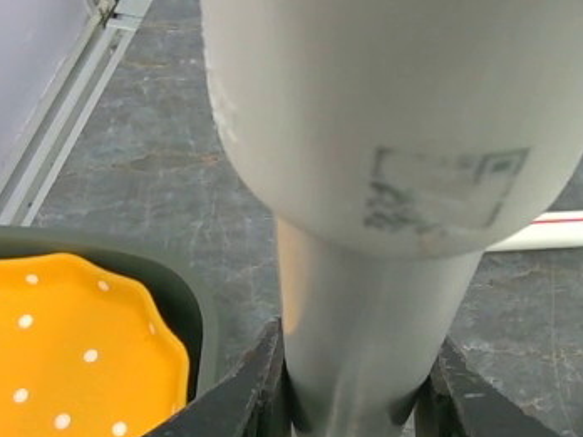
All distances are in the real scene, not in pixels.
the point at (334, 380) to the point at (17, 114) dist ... 530mm
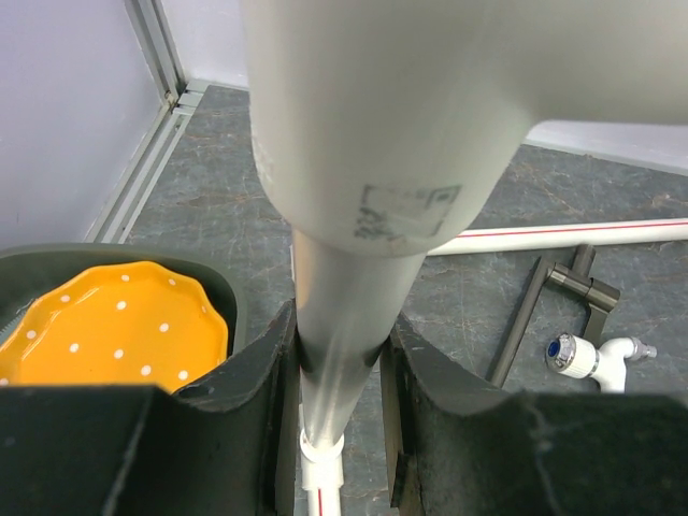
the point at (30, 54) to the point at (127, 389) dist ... 478mm
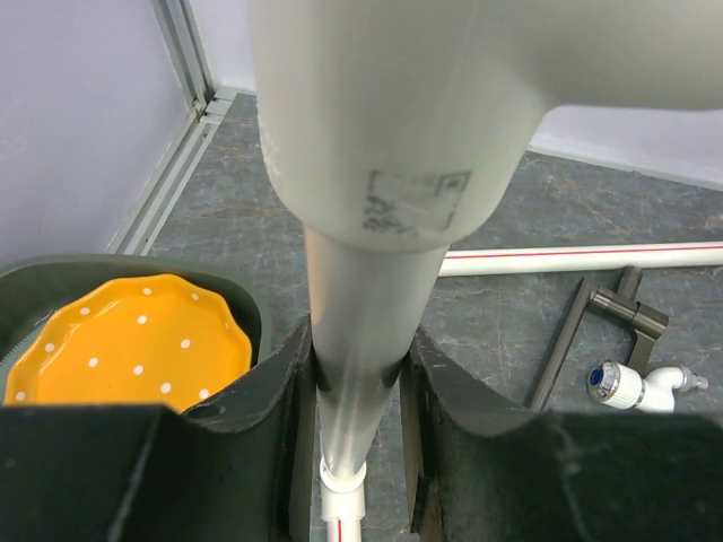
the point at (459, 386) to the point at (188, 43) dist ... 586mm
